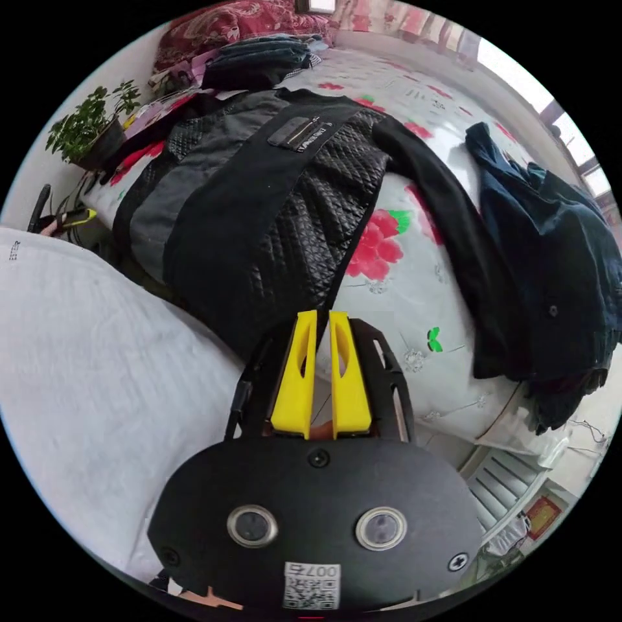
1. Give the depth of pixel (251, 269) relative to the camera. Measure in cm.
Pixel (251, 269) sits about 24.3 cm away.
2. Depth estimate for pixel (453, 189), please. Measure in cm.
It's about 22.8 cm away.
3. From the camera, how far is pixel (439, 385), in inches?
It's roughly 9.4 in from the lens.
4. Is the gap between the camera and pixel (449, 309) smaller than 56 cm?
yes
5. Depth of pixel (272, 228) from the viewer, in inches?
9.6 in from the camera.
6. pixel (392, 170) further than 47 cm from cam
no
